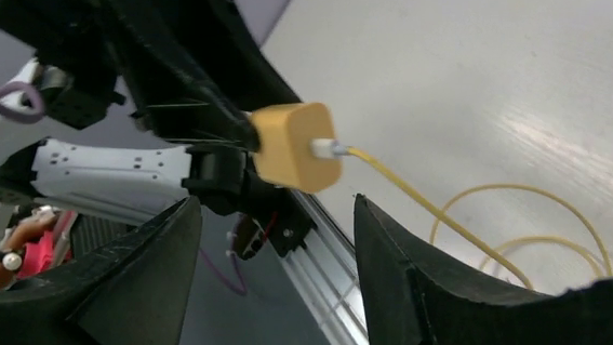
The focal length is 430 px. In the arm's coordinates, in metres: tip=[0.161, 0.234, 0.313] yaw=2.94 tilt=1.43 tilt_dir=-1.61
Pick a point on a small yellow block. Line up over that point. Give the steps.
Small yellow block: at (285, 162)
Going straight down, the gripper lands at: (574, 298)
Gap right in the picture: about -0.028 m
Gap up in the picture: about 0.035 m
Picture right, in the arm's axes = (cos(yaw), sin(yaw)) = (cos(2.94), sin(2.94)) = (-0.980, 0.200)
Picture up, in the arm's axes = (-sin(yaw), cos(yaw)) = (-0.200, -0.980)
Move = gap right * picture right + gap up * picture up = -0.028 * (-0.980, 0.200) + 0.035 * (-0.200, -0.980) = (0.020, -0.040) m
Target = tip + move = (0.161, 0.234) + (0.020, -0.040) = (0.181, 0.194) m
Distance to move = sqrt(0.020^2 + (-0.040)^2) = 0.045 m
Lined up to begin with (within 0.02 m)? 0.045 >= 0.02, so no
